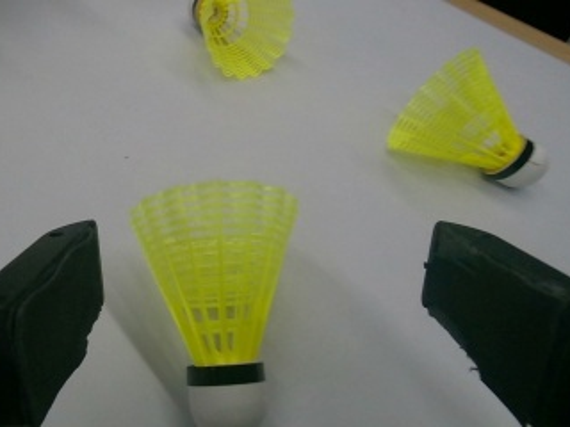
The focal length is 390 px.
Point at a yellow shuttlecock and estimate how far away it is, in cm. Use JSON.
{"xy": [246, 25], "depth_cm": 26.5}
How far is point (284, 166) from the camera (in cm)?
21.7
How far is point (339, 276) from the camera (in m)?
0.179
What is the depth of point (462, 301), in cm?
8.1
